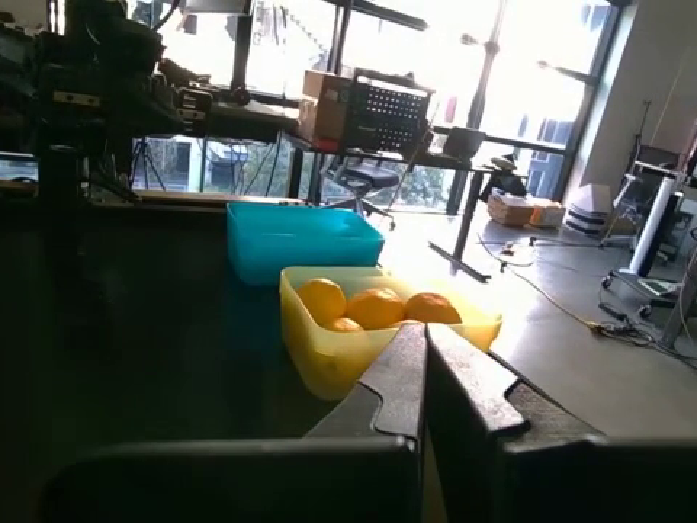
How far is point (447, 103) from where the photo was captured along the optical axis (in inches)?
150.95

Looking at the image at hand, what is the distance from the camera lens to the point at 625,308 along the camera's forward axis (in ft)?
10.541

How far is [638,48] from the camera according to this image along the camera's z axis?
439.7cm

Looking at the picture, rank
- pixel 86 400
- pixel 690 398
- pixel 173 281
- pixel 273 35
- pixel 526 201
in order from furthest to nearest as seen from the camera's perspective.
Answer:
pixel 526 201, pixel 273 35, pixel 690 398, pixel 173 281, pixel 86 400

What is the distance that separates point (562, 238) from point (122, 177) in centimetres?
477.5

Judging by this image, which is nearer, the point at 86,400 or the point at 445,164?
the point at 86,400

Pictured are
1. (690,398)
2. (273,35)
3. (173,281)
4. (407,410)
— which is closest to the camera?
(407,410)

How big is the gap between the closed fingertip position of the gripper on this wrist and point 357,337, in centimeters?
24.8

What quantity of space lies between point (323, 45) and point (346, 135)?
34.60 inches

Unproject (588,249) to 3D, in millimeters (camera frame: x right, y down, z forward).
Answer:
(2433, -125, 4593)

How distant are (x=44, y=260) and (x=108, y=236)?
10.9 cm

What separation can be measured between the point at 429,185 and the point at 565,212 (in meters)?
1.923

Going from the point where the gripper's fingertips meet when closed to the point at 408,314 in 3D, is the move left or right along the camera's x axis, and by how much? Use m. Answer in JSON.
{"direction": "right", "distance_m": 0.040}

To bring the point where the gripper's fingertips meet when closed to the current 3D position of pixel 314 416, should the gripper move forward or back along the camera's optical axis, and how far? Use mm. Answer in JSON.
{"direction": "forward", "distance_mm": 250}

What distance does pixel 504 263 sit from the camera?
366.6cm

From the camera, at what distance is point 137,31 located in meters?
0.514

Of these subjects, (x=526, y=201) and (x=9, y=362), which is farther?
(x=526, y=201)

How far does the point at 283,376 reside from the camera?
1.310ft

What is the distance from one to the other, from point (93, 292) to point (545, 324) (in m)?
2.673

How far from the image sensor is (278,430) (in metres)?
0.338

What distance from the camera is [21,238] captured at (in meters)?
0.572

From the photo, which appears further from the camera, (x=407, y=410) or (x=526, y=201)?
(x=526, y=201)

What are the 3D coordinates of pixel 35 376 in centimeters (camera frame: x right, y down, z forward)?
(-22.0, 8.2, 35.0)

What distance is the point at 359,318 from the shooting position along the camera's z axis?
0.429 meters

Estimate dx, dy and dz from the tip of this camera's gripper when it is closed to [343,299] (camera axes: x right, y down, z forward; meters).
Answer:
(-0.023, 0.016, 0.321)

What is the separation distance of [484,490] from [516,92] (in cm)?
474.4

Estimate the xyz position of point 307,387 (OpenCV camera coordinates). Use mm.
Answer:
(-33, 102, 387)
